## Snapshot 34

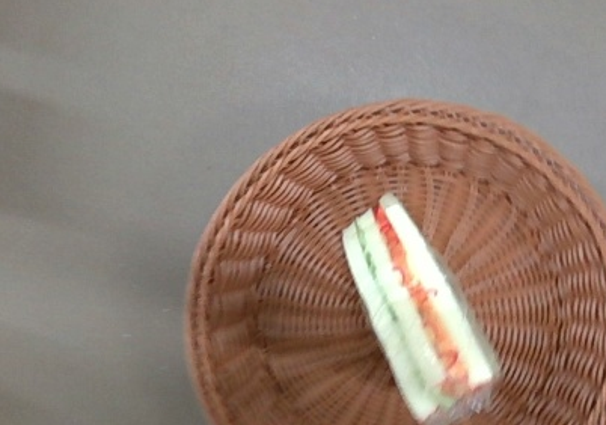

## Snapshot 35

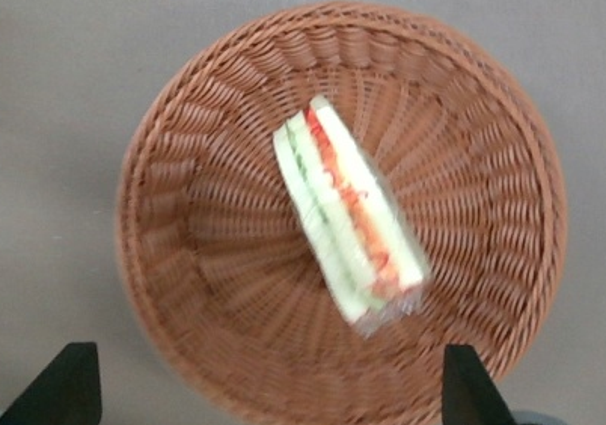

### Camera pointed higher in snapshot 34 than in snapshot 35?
yes

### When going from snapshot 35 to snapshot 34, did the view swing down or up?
up

